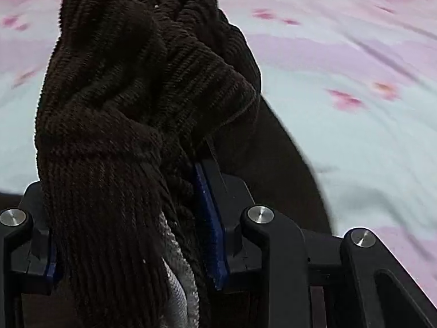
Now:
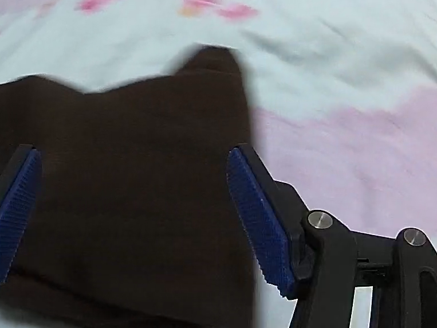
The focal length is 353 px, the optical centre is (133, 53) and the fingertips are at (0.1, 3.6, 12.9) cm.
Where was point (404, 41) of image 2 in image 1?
[372, 184]
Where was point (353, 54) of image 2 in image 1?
[323, 190]
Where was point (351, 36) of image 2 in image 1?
[323, 173]
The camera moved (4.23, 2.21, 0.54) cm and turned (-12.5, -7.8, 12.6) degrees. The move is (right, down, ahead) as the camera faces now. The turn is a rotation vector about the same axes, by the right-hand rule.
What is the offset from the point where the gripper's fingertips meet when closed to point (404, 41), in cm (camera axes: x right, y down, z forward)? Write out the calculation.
In image 1: (372, 184)
Lens distortion: too large to triangulate
Depth by eye ≈ 24.4 cm
Right of the camera ≈ 23.9 cm
Down from the camera ≈ -1.1 cm
Offset = (right, down, depth) - fingertips = (23.9, -1.1, 24.4) - (0.1, 3.6, 12.9) = (23.8, -4.7, 11.5) cm
Between the fingers? no
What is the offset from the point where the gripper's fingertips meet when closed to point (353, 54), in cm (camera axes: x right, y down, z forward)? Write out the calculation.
In image 1: (323, 190)
Lens distortion: too large to triangulate
Depth by eye ≈ 26.3 cm
Right of the camera ≈ 19.0 cm
Down from the camera ≈ 0.1 cm
Offset = (right, down, depth) - fingertips = (19.0, 0.1, 26.3) - (0.1, 3.6, 12.9) = (18.9, -3.5, 13.4) cm
Between the fingers? no
